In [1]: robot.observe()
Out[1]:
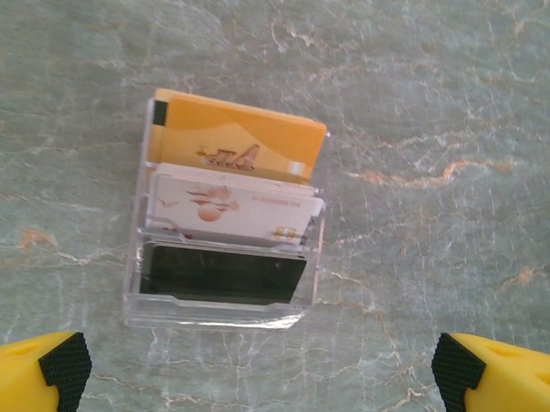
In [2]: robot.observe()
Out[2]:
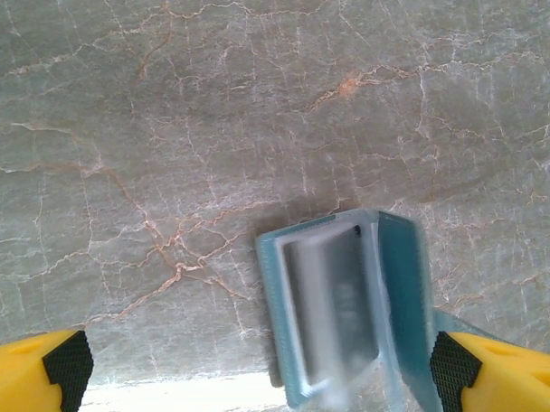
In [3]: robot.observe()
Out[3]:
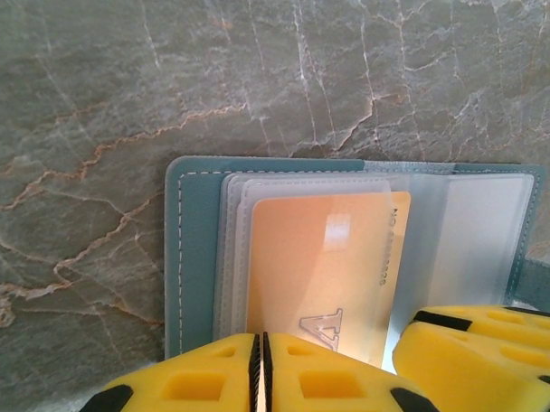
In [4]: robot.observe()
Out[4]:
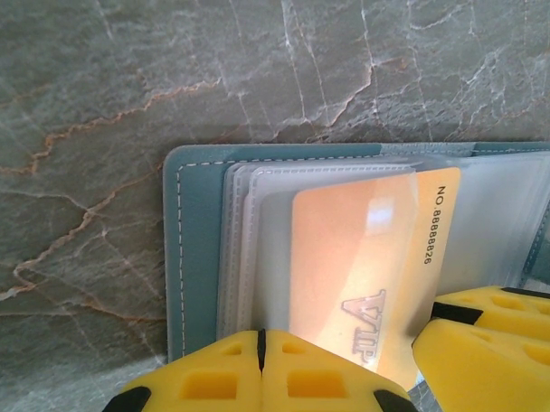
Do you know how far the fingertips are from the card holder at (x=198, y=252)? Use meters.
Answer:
0.032
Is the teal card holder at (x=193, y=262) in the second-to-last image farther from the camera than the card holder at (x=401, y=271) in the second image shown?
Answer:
no
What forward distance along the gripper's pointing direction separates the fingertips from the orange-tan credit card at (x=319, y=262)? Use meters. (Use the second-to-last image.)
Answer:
0.013
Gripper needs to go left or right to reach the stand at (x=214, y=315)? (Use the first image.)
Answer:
left
